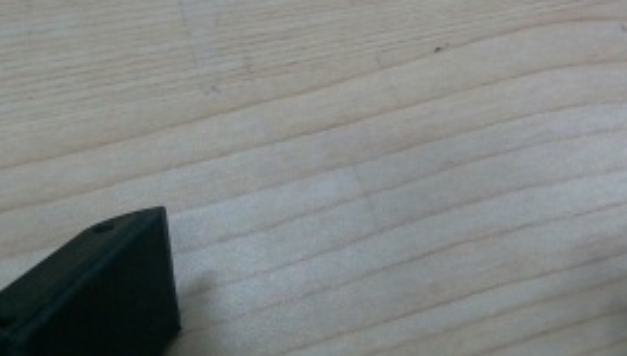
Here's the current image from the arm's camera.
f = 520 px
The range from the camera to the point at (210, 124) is 12.7 cm.
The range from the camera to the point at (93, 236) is 8.1 cm.
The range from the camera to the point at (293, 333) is 10.2 cm.
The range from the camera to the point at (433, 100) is 12.3 cm.
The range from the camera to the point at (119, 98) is 13.4 cm.
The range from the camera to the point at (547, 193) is 10.9 cm.
